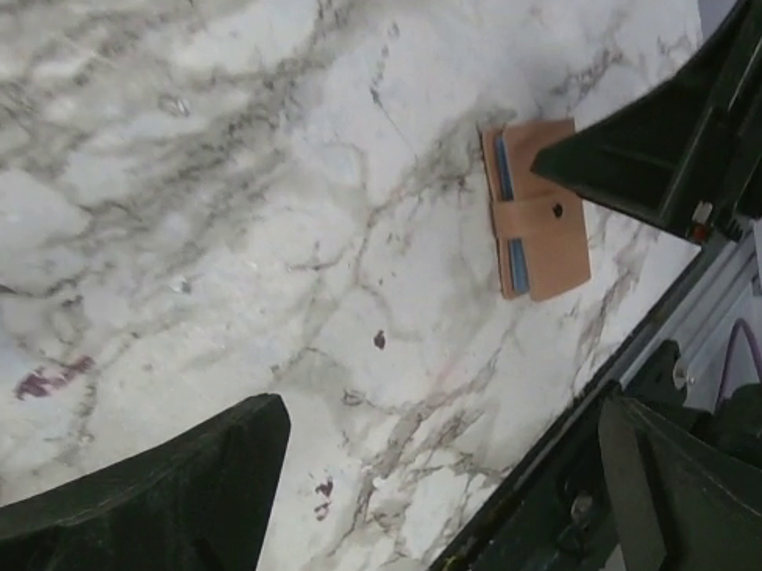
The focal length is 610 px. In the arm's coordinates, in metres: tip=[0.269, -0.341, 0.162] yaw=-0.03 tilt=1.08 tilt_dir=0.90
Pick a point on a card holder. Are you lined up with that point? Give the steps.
Card holder: pixel (537, 217)
Where the gripper would land, going straight down: (186, 359)
Offset right in the picture ≈ 0.207 m
Offset up in the picture ≈ 0.070 m
Picture right, in the arm's axes = (cos(yaw), sin(yaw)) = (cos(-0.03), sin(-0.03)) = (1.000, -0.030)
Picture up, in the arm's axes = (-sin(yaw), cos(yaw)) = (0.030, 1.000)
Move = offset right · picture right + offset up · picture up = 0.207 · (1.000, -0.030) + 0.070 · (0.030, 1.000) = (0.209, 0.064) m
Goal = tip + move = (0.269, -0.341) + (0.209, 0.064) = (0.478, -0.277) m
Distance to move = √(0.209² + 0.064²) = 0.219 m
Lined up (within 0.02 m)? 0.219 ≥ 0.02, so no
